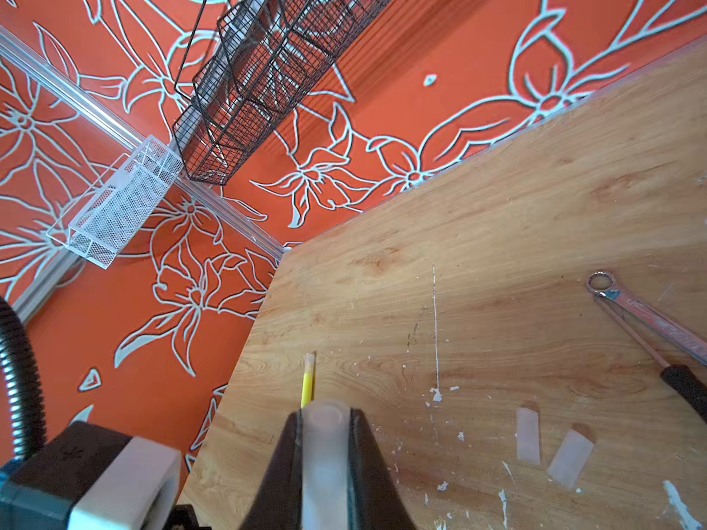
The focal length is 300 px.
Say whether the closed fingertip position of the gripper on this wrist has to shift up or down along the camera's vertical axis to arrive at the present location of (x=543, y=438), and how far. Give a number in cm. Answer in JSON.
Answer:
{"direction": "down", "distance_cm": 8.3}

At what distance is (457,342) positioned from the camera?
0.355 meters

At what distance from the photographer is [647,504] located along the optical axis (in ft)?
0.687

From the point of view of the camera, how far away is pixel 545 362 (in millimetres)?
287

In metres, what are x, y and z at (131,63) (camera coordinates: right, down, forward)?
(-0.444, -0.378, 0.543)

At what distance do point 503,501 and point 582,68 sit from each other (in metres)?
0.486

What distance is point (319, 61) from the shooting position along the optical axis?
1.485ft

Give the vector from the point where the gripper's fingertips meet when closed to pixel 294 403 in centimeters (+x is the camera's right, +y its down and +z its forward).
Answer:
(-9.2, 16.8, 40.2)

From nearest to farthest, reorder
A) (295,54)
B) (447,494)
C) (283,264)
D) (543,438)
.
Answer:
1. (543,438)
2. (447,494)
3. (295,54)
4. (283,264)

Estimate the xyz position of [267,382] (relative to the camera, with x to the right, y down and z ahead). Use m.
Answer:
(-0.175, 0.220, 0.585)

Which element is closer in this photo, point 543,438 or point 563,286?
point 543,438

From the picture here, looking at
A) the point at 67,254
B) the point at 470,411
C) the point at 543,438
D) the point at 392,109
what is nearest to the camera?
the point at 543,438

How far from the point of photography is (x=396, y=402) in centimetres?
36.8

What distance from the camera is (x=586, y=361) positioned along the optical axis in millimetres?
267

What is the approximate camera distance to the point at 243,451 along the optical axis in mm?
522

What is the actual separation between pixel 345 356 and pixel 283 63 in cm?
46.3

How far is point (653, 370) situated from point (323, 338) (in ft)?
1.329

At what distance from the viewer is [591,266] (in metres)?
0.303

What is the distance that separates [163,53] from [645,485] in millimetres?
797

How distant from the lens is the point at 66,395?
53.0 centimetres

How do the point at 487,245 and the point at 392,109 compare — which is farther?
the point at 392,109

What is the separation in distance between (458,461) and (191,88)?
0.704 m

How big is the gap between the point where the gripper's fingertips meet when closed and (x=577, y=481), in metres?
0.240

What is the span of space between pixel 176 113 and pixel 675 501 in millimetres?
844

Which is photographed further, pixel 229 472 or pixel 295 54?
pixel 229 472

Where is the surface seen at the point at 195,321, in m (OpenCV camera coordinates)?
(-0.407, 0.135, 0.729)

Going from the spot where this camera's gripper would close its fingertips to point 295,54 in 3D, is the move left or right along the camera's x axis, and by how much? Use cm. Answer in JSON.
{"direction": "left", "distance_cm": 8.5}
